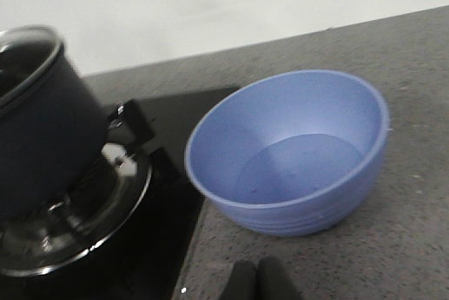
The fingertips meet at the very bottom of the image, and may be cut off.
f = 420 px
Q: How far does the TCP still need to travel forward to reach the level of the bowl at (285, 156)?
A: 26.0 cm
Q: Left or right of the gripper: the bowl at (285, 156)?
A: Right
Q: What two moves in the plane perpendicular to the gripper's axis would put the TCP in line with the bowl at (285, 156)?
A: Right by 2.5 cm, down by 4.6 cm
